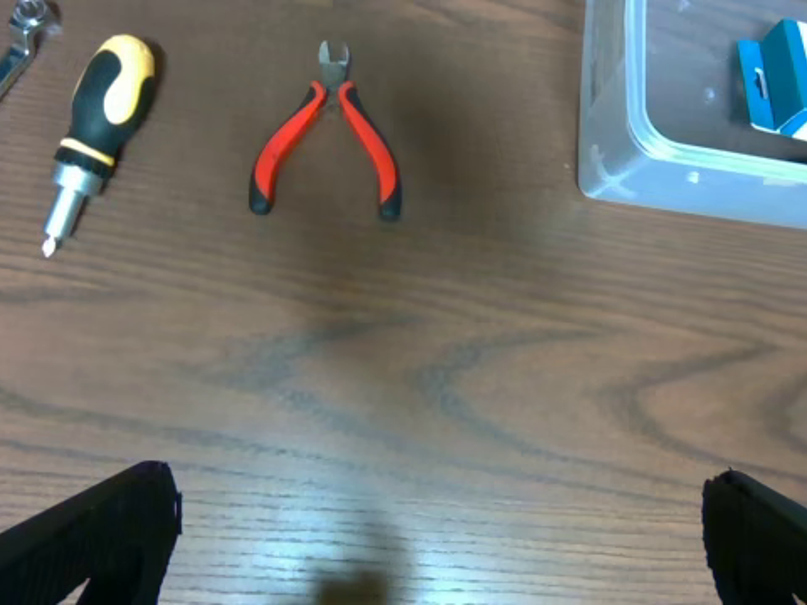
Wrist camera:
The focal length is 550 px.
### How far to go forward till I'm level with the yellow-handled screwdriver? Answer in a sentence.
Moving straight along its axis, the tool tip reaches the level of the yellow-handled screwdriver after 8.7 inches.

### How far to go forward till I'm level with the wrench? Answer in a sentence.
Moving straight along its axis, the tool tip reaches the level of the wrench after 9.4 inches.

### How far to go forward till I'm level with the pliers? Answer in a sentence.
Moving straight along its axis, the tool tip reaches the level of the pliers after 10.5 inches.

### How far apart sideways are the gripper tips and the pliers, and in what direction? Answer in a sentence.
Measured left/right from the fingertips, the pliers sit 2.5 inches left.

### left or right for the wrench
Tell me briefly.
The wrench lies to the gripper's left.

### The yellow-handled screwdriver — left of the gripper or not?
yep

